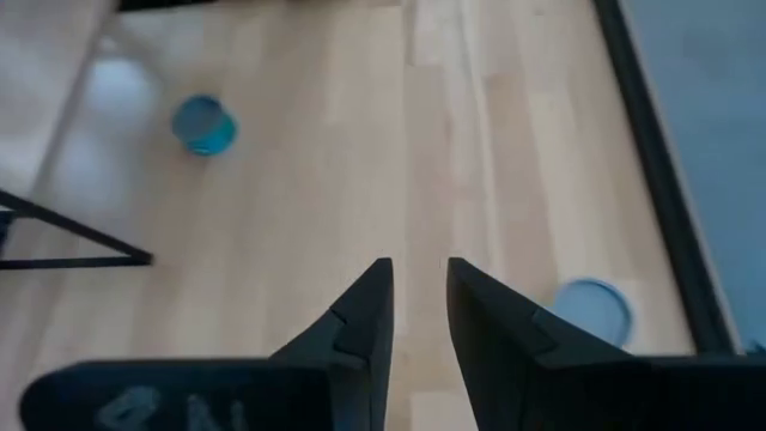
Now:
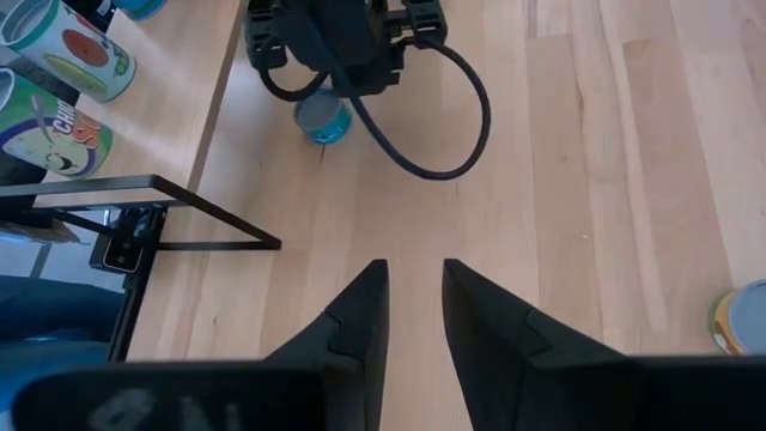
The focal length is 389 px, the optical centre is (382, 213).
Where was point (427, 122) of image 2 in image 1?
[312, 137]
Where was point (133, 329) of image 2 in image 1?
out of view
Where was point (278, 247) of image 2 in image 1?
[149, 262]
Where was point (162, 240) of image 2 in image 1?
[5, 257]
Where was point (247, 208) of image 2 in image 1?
[111, 223]
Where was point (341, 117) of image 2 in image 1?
[225, 127]
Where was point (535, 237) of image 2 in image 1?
[407, 247]
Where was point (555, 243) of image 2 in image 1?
[425, 252]
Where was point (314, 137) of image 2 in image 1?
[193, 147]
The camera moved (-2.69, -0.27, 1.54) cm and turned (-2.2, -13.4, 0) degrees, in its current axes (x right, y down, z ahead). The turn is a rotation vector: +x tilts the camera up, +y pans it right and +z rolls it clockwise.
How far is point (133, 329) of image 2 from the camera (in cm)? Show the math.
In image 1: out of view, so can't triangulate
Depth ≈ 48.3 cm
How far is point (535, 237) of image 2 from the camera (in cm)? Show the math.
In image 1: (407, 247)
Lens distortion: small
With the camera's turn undone = (407, 247) rotated by (2.2, 13.4, 0) degrees = (501, 233)
Parallax in x = 501 - 535 = -34 px
Pixels from centre = 501 - 382 = 119 px
Depth = (focal length * move right - pixels from centre * move ahead) / parallax = (389 * (-2.69) - 119 * 1.54) / (-34) = (-1046.41 - 183.26) / (-34) = -1229.67 / (-34) = 36.2 cm
